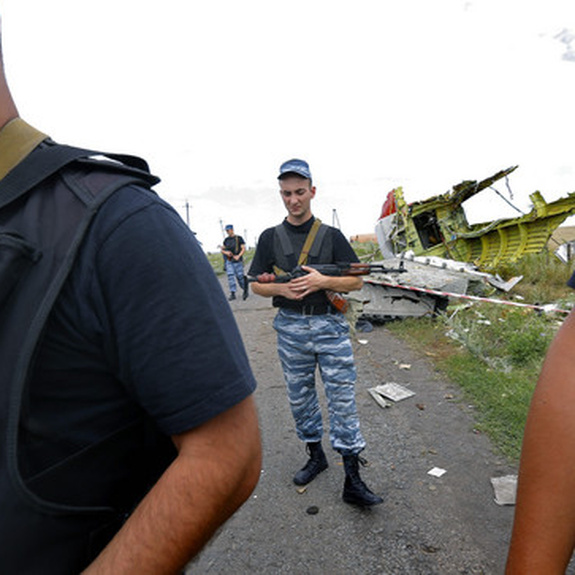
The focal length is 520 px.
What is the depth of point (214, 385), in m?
0.995
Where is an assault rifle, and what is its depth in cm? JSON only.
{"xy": [330, 271], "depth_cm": 270.9}
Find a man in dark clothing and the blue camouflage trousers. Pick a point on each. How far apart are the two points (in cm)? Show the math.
Man in dark clothing: pixel (314, 331), depth ≈ 263.8 cm
Blue camouflage trousers: pixel (331, 369), depth ≈ 262.9 cm
Offset in the image plane ≈ 20.9 cm
Depth offset = 263.8 - 262.9 = 0.9 cm
Total distance = √(offset in the image plane² + depth offset²) = √(20.9² + 0.9²) = 20.9 cm
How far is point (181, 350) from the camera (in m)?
0.989
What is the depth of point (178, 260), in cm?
100.4
